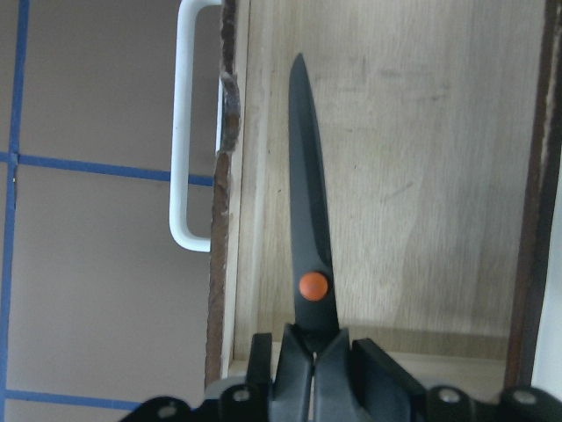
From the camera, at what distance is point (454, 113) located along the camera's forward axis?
282 mm

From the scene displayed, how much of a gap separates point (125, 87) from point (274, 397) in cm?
36.6

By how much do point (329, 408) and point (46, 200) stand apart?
38.8 centimetres

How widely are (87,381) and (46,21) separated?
0.37 meters

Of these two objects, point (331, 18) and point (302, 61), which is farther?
point (331, 18)

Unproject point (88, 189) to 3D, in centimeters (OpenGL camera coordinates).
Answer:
(-19.8, 2.1, -40.8)

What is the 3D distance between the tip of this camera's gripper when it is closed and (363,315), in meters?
0.14

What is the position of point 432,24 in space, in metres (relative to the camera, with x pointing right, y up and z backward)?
(0.102, 0.128, -0.280)

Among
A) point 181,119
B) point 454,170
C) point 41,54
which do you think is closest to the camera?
point 181,119

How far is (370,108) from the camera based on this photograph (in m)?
0.29

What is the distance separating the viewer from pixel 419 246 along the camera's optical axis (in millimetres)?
288

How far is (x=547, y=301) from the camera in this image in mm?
207

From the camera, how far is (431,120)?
283mm

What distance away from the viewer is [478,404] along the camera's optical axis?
10.5cm

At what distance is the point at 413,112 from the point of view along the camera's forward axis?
28.4cm

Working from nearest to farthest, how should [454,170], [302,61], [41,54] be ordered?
[302,61]
[454,170]
[41,54]

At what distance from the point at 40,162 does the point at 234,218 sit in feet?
0.90

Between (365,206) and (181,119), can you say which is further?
(365,206)

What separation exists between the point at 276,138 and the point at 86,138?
223 millimetres

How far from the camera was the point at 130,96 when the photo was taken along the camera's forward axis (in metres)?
0.40

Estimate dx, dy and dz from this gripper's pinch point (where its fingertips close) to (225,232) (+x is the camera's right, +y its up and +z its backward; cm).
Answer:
(-4.6, 4.6, -7.0)

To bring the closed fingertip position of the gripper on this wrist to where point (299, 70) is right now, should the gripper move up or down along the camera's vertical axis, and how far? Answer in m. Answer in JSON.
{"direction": "up", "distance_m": 0.103}

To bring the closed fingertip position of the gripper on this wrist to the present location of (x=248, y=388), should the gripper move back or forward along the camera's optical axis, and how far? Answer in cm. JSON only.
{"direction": "back", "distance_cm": 4.7}

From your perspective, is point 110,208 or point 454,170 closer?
point 454,170

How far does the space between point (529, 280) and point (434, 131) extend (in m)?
0.12

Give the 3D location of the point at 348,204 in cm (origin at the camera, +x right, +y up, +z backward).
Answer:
(4.5, 0.4, -29.0)

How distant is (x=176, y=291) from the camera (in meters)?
0.42
